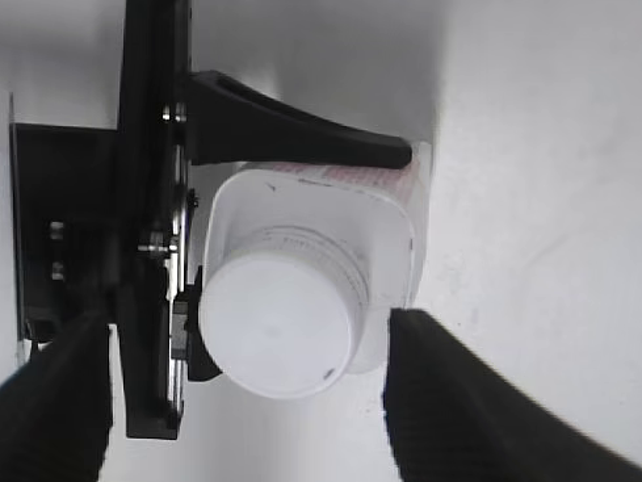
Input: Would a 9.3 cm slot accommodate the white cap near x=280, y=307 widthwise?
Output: Yes
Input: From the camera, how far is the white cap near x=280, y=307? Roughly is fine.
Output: 15 cm
